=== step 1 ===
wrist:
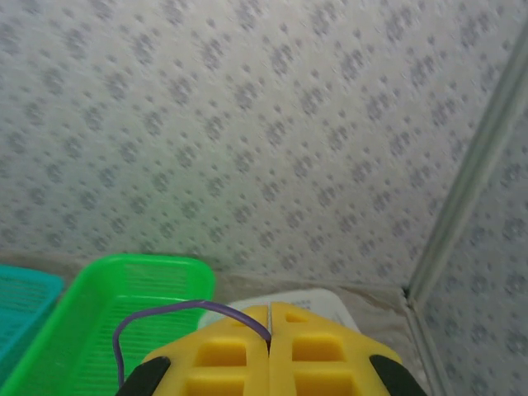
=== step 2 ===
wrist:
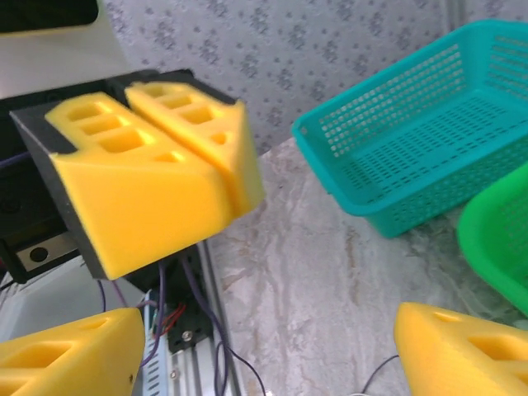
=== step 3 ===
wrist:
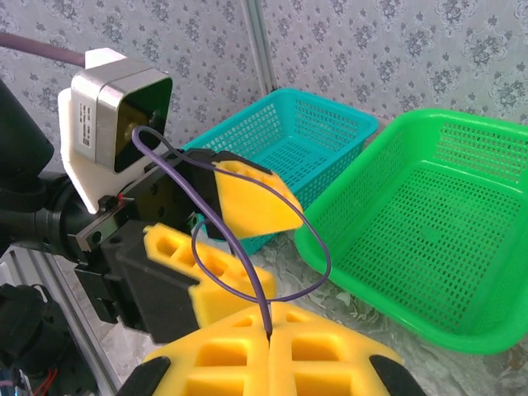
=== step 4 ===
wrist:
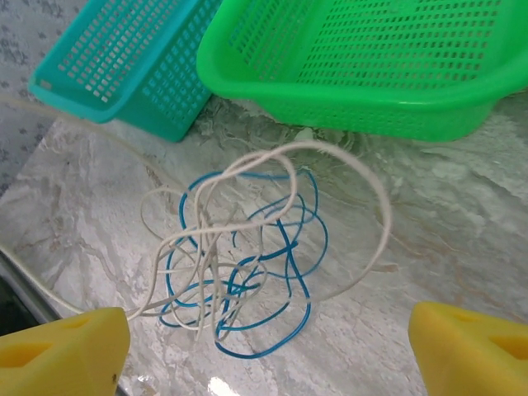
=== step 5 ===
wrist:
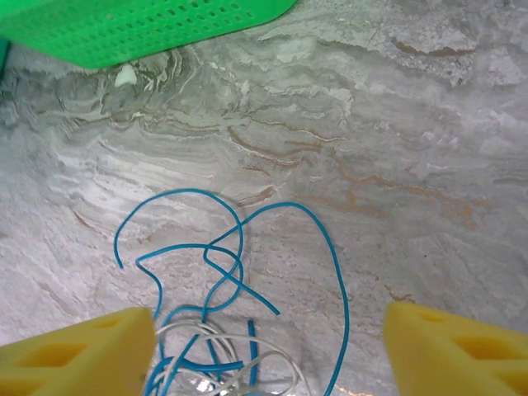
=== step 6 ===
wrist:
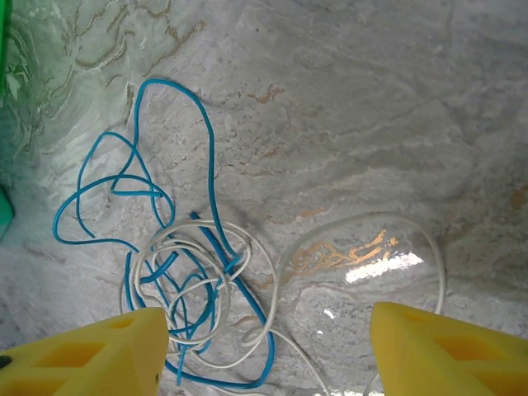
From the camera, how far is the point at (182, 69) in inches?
5.4
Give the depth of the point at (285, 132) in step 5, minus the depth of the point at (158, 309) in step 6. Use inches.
3.8
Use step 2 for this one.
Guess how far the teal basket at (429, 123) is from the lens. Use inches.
21.2
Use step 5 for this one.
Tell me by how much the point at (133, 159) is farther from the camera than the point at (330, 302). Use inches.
2.6
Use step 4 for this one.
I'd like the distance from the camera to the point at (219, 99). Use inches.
16.0
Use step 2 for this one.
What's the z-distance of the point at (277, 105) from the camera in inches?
28.9
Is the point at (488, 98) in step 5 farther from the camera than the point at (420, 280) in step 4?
No
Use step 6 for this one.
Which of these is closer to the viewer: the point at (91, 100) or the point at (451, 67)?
point at (451, 67)
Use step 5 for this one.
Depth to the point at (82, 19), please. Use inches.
6.9
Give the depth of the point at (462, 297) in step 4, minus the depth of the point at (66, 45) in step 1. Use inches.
-13.1
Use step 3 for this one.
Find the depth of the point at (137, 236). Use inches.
5.7
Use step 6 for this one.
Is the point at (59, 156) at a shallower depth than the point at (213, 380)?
No
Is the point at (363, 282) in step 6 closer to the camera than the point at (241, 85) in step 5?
Yes
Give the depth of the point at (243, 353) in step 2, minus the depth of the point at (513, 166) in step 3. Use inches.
-3.6
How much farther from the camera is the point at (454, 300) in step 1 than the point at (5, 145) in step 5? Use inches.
14.4
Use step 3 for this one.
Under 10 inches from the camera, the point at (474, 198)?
No
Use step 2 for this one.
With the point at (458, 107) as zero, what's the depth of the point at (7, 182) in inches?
-16.8
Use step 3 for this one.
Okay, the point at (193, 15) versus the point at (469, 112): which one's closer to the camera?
point at (469, 112)
